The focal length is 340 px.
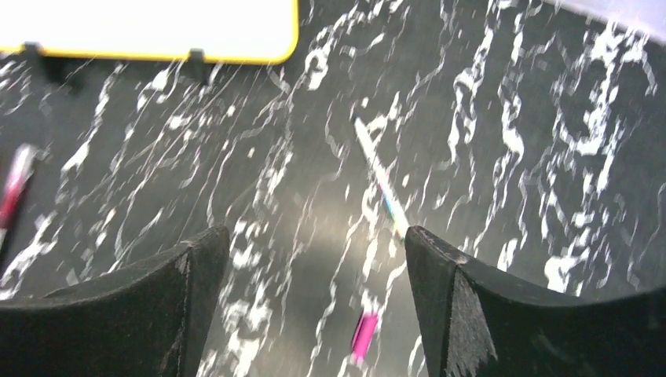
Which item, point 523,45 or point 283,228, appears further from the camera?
point 523,45

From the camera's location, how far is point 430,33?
1.201ft

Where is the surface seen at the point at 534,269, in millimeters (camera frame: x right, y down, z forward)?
(196, 75, 329)

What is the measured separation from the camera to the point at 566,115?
14.03 inches

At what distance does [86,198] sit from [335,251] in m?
0.245

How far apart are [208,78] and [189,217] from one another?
0.142m

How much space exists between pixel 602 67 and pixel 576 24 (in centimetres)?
5.5

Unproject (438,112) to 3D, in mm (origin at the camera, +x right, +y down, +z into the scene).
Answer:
(109, -82, 352)

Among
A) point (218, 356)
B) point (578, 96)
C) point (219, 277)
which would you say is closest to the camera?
point (219, 277)

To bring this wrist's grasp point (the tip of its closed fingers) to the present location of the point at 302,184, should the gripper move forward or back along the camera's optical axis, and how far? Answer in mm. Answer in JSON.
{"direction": "forward", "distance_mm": 185}

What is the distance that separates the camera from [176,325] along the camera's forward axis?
0.318 ft

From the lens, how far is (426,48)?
1.192ft

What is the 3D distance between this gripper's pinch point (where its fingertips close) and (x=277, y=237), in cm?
18.4

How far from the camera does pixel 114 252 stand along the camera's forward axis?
1.042 feet

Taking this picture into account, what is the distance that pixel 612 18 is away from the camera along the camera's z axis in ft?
1.234

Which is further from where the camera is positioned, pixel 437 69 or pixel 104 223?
pixel 437 69

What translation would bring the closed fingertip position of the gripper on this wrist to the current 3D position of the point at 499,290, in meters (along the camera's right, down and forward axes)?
(0.045, 0.004, -0.074)

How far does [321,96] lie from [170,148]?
15.9 centimetres

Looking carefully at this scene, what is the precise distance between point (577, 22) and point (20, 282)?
2.057 feet

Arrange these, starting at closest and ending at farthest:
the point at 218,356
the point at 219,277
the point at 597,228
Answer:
the point at 219,277 → the point at 218,356 → the point at 597,228

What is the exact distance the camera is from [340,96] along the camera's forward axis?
350mm

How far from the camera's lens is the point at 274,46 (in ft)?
1.036

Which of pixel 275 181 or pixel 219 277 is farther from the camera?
pixel 275 181

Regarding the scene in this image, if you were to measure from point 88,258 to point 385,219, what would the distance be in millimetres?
283

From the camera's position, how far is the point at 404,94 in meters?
0.353

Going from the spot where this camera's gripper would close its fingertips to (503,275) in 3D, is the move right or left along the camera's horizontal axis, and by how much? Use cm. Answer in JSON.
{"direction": "right", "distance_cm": 5.3}

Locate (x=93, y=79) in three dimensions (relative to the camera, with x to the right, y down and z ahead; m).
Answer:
(-0.245, -0.114, 0.343)
